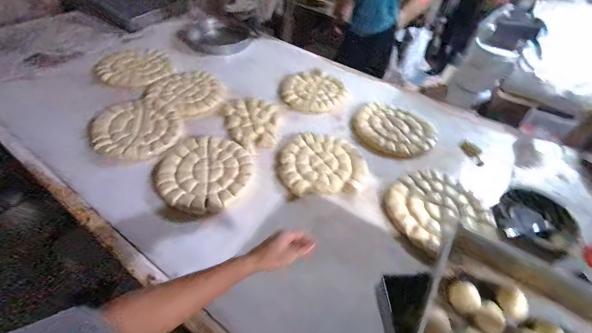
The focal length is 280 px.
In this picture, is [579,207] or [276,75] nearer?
[579,207]

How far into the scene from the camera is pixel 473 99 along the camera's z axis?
2348 mm

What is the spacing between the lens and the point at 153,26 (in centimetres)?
152.4

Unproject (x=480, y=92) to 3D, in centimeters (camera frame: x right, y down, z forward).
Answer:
(151.4, -61.2, 231.4)

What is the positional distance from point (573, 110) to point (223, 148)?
8.425 ft

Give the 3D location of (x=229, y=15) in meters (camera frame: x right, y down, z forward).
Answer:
(-0.367, -0.837, 1.560)

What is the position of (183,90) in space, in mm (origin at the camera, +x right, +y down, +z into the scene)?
(-426, -288, 1067)

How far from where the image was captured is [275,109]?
1.064 meters

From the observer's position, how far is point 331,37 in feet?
6.107

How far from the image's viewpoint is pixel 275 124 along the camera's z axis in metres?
1.009

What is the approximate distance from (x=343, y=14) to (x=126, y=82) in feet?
4.180

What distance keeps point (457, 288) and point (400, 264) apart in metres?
0.182

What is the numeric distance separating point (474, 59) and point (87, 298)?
9.271 ft

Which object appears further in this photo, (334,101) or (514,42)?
(514,42)

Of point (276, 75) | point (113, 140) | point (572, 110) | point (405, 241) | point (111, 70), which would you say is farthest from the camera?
point (572, 110)

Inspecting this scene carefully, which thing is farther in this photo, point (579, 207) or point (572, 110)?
point (572, 110)

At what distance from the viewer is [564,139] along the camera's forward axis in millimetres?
1830

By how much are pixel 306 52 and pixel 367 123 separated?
55.8cm

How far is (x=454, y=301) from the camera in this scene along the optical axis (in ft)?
1.598

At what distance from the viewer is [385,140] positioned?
3.266ft

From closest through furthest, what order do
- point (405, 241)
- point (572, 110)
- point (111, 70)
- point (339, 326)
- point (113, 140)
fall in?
point (339, 326) < point (405, 241) < point (113, 140) < point (111, 70) < point (572, 110)

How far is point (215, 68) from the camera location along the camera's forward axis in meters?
1.383

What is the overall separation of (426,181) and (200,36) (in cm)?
130.7
